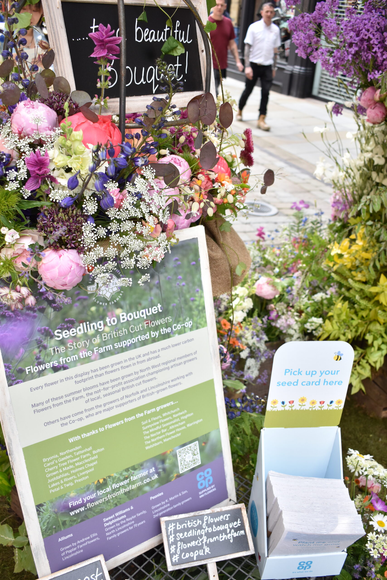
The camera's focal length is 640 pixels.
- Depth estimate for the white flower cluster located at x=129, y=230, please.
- 1.14 metres
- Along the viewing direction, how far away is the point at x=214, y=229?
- 1.39 metres
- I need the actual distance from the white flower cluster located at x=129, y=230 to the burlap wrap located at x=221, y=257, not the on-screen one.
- 0.32 metres
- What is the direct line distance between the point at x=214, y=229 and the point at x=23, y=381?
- 0.52 metres
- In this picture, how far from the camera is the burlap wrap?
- 1.40 metres
